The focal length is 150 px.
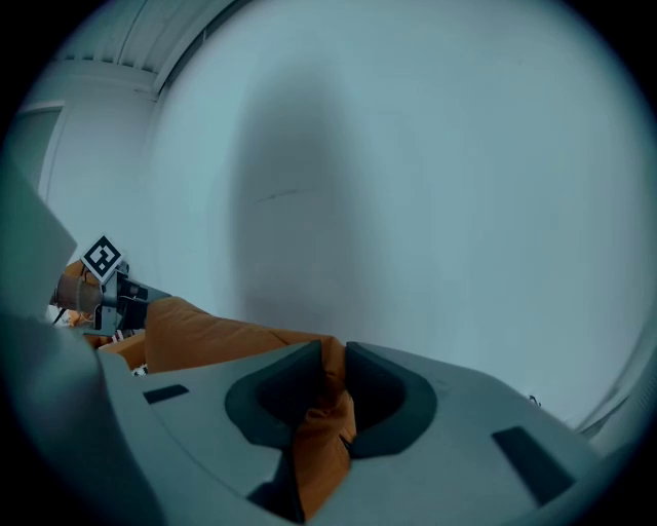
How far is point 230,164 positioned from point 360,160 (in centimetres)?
28.5

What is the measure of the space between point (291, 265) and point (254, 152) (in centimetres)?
22.9

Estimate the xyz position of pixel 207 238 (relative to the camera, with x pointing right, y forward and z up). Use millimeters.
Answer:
(-327, 338, 64)

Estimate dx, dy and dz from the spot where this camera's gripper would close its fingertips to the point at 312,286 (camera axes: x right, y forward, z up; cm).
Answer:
(-2.6, 13.5, 1.7)

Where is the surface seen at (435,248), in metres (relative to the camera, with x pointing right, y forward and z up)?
(0.124, 0.169, 0.018)

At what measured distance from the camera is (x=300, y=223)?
22.9cm

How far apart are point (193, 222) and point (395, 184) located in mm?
528

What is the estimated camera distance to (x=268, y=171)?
235 millimetres

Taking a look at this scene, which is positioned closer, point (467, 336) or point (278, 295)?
point (467, 336)

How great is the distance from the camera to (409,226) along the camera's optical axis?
176mm

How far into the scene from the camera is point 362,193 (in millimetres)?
189

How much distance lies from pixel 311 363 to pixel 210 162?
48.6cm

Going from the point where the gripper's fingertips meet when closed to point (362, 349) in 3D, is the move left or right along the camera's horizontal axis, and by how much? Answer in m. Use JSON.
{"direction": "right", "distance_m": 0.025}

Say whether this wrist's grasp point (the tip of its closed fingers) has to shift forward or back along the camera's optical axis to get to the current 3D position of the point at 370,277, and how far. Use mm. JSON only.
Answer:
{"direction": "forward", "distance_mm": 99}

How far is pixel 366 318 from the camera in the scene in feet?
0.715

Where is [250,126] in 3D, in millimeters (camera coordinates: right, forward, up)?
(-169, 234, 278)

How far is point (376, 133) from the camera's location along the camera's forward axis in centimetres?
16.6

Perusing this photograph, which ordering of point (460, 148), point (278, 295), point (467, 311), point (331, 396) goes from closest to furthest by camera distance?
1. point (331, 396)
2. point (460, 148)
3. point (467, 311)
4. point (278, 295)

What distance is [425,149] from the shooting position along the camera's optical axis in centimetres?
15.0

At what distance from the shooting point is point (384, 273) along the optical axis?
0.198 m

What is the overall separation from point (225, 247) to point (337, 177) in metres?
0.287

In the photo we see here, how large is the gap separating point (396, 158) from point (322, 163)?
0.101m

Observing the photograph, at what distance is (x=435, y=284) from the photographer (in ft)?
0.576

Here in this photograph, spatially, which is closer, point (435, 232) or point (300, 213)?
point (435, 232)

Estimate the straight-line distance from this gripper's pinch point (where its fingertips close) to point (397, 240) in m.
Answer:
0.142

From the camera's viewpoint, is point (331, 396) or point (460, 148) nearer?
point (331, 396)

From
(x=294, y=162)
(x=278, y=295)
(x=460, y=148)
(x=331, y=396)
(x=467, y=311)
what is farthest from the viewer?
(x=278, y=295)
